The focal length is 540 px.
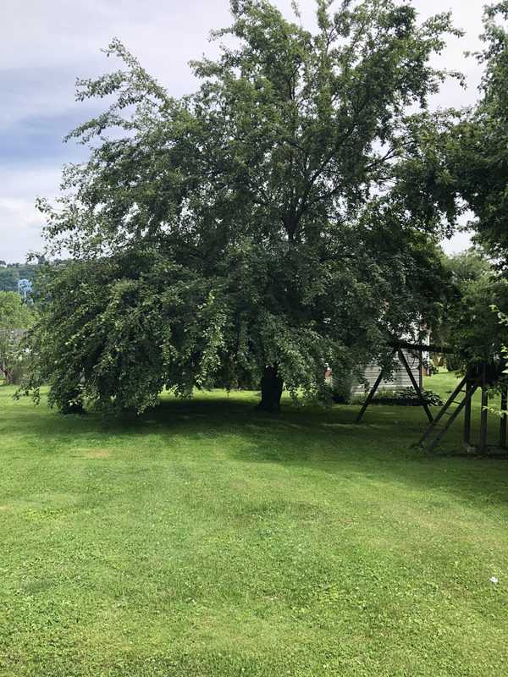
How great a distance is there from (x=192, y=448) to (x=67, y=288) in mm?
4821

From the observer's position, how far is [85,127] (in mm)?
12242

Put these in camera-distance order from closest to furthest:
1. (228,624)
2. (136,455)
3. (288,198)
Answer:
1. (228,624)
2. (136,455)
3. (288,198)

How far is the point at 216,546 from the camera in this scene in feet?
15.1

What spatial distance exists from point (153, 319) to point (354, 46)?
23.5 ft

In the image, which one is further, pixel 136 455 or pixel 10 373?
pixel 10 373

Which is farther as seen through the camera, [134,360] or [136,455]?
[134,360]

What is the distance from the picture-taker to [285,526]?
5090 mm

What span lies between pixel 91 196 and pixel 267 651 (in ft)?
36.0

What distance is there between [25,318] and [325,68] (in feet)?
95.2

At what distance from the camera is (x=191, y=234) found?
12641mm

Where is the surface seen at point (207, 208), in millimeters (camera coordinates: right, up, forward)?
(-1053, 2913, 12016)

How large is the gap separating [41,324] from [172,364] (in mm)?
3376

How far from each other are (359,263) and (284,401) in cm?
711

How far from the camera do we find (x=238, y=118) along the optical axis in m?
11.2

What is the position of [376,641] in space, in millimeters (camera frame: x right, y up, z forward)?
(748, -1852, 3279)

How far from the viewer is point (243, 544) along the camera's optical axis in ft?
15.2

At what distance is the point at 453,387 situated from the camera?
23.6 m

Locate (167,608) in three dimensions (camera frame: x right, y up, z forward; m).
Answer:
(-0.58, -1.80, 3.57)

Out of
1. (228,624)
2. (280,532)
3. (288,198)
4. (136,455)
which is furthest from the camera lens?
(288,198)

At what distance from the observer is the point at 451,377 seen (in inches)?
1074

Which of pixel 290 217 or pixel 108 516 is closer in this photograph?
pixel 108 516

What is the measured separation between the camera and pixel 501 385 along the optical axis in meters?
7.42
